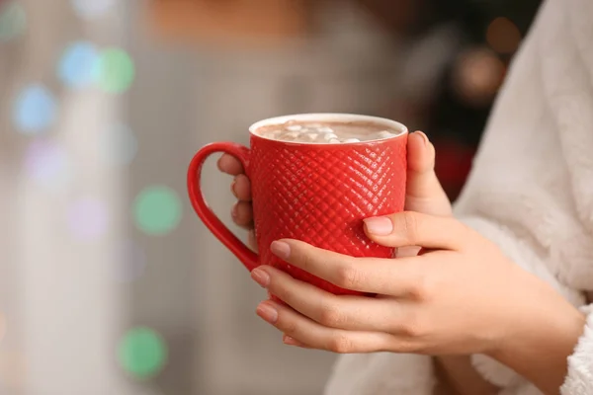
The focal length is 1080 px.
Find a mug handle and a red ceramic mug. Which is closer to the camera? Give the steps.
Mug handle: at (208, 210), depth ≈ 60.3 cm
Red ceramic mug: at (310, 191), depth ≈ 54.1 cm
Comparison: 54.1 < 60.3
Answer: red ceramic mug
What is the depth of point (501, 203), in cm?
70.4
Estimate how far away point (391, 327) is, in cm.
56.1
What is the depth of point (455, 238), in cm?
57.6
